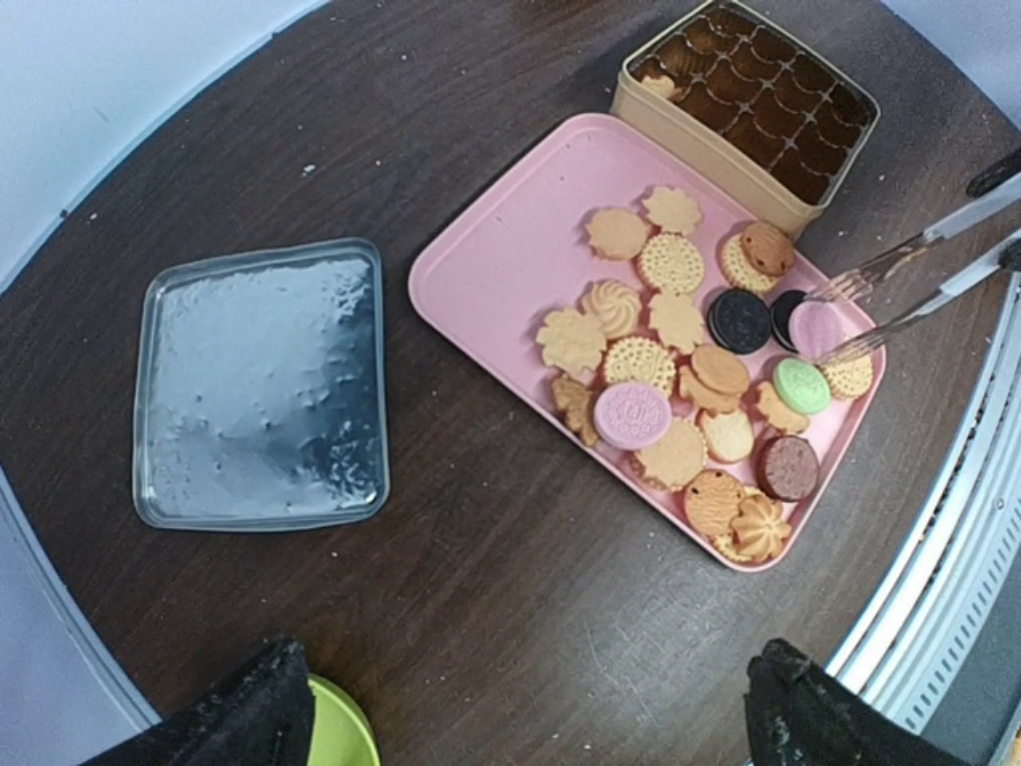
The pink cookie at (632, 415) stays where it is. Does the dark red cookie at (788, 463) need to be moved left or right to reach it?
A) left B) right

A

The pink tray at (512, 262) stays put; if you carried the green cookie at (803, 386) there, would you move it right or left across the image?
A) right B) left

B

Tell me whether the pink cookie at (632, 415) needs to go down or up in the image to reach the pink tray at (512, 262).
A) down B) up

B

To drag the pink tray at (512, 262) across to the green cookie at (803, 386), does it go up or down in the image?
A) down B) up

A

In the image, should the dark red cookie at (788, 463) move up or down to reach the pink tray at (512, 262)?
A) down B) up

B

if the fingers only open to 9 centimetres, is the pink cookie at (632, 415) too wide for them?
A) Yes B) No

B

